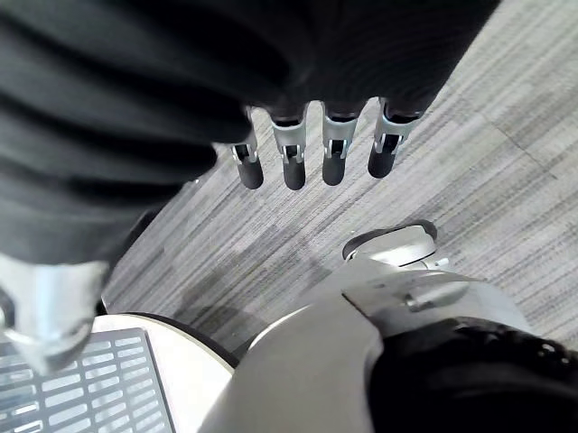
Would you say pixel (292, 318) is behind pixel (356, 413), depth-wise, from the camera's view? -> yes
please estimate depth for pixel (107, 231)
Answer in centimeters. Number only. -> 8.8
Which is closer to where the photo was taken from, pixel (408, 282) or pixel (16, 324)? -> pixel (16, 324)
